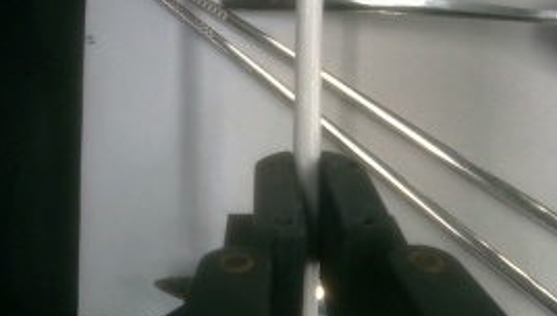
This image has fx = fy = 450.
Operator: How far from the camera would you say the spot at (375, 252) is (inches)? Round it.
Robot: 3 in
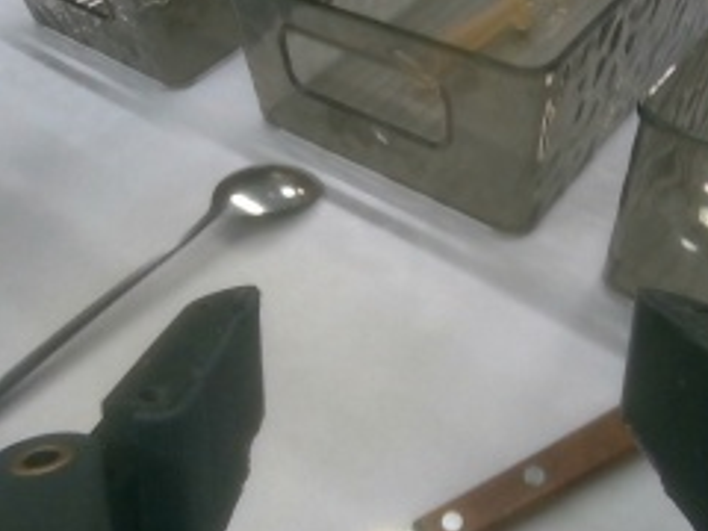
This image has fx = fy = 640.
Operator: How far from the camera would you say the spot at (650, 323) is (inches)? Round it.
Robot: 4 in
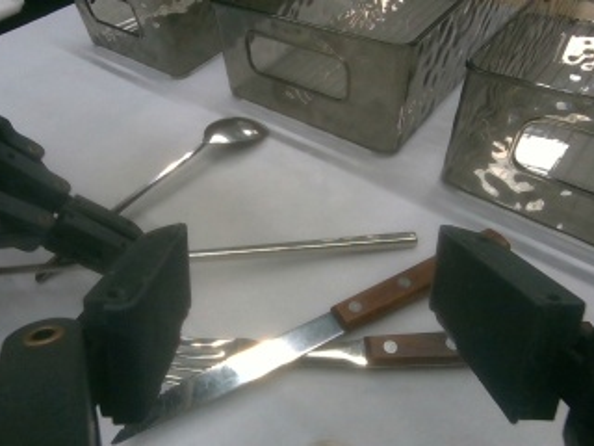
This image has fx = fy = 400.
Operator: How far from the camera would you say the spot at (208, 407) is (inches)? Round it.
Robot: 7 in
